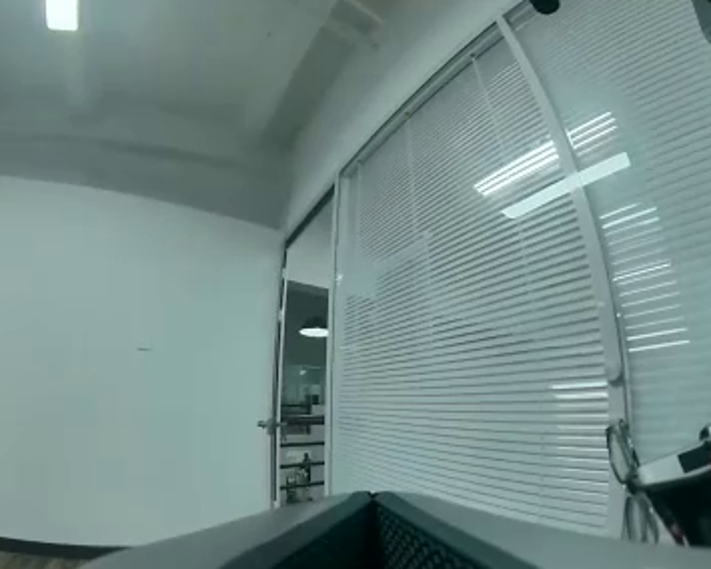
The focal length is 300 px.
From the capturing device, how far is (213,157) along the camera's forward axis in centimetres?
240.9

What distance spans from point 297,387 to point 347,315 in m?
1.188

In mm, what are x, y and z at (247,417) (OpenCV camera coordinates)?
(-742, 890, 1850)

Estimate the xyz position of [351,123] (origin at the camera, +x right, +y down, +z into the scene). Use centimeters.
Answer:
(-2.2, -90.4, 162.7)

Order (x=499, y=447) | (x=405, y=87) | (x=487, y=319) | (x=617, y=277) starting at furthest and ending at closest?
(x=405, y=87)
(x=487, y=319)
(x=499, y=447)
(x=617, y=277)

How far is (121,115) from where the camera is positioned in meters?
2.040

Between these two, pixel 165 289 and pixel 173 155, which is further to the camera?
pixel 173 155

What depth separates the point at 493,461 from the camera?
609mm

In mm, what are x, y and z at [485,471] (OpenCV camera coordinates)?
(325, 452, 618)

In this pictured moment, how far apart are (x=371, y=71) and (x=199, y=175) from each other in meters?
1.562

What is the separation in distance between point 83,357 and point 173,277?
0.773m

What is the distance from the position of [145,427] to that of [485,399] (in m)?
1.897

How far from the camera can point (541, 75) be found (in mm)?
704

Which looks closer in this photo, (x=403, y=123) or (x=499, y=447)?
(x=499, y=447)

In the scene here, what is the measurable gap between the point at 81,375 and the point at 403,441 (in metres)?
1.873

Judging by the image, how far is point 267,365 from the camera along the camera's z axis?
80.70 inches

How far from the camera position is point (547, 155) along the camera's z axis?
671mm

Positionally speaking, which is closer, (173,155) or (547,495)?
(547,495)

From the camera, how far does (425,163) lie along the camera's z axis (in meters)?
1.089

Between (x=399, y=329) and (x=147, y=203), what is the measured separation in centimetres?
202.1

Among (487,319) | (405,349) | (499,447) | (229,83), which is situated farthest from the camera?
(229,83)

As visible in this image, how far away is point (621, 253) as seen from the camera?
1.599ft

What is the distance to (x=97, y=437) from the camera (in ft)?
4.304
